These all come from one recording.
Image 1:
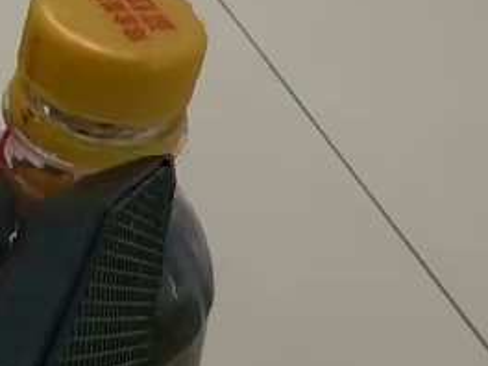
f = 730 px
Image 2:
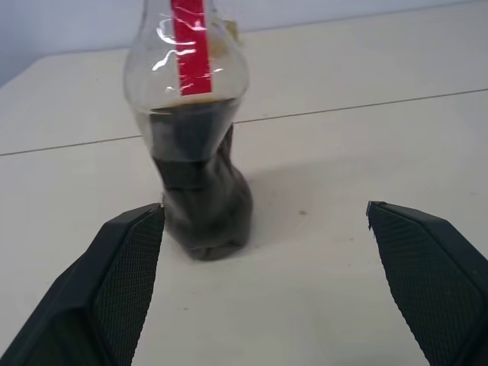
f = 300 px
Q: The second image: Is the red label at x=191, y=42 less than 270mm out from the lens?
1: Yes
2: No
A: 1: Yes
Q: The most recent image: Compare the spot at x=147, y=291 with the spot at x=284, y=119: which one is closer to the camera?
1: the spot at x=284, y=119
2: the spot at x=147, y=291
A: 2: the spot at x=147, y=291
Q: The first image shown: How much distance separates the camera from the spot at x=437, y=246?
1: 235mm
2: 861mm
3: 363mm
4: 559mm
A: 3: 363mm
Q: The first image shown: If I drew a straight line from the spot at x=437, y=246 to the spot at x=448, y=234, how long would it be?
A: 13mm.
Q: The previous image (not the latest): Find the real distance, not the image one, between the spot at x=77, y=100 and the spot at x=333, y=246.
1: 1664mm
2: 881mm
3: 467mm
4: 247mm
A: 4: 247mm
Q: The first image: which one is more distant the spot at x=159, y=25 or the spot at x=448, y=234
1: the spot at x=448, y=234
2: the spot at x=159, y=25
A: 1: the spot at x=448, y=234
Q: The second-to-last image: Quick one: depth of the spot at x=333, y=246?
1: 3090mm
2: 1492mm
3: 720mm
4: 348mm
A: 4: 348mm
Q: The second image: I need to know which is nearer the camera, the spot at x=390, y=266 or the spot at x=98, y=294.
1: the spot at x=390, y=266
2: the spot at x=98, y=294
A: 2: the spot at x=98, y=294
